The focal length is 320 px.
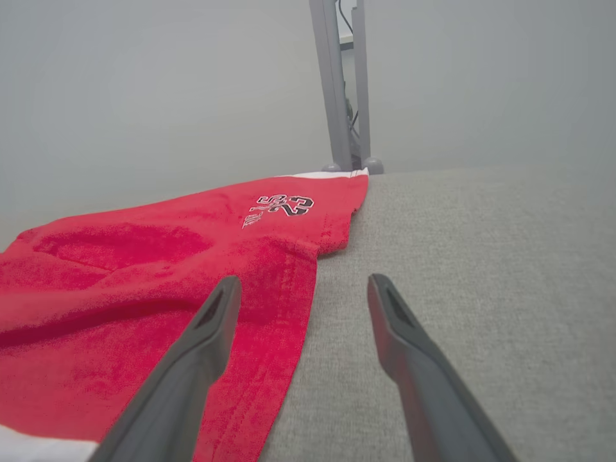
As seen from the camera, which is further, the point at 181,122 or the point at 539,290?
the point at 181,122

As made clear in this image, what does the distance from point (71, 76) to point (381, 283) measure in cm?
70.4

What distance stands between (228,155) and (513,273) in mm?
538

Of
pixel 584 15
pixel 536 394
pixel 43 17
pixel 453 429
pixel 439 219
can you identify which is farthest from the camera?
pixel 43 17

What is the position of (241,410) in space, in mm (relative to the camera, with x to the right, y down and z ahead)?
(-30, 82, 137)

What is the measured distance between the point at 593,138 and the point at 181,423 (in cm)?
67.7

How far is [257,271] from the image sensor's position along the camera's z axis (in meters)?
0.164

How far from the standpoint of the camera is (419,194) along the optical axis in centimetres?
27.0

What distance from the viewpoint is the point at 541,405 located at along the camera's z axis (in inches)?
4.75

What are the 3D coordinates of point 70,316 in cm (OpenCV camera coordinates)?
(-13.3, 4.7, 16.8)

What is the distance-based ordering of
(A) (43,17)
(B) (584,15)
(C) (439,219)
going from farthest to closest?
(A) (43,17), (B) (584,15), (C) (439,219)

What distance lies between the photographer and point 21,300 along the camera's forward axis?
0.181m

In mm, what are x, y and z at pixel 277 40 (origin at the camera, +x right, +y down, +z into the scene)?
(-47, -287, 498)

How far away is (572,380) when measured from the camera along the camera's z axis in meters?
0.126

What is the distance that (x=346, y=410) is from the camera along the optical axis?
13.4cm

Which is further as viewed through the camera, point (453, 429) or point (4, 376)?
point (4, 376)

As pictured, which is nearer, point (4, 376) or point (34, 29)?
point (4, 376)

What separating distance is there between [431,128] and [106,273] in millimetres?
515

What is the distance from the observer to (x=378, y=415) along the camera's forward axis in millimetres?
130

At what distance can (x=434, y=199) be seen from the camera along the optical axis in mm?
257

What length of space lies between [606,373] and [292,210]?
20.2 cm

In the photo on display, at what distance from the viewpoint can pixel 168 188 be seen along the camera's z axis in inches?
26.57
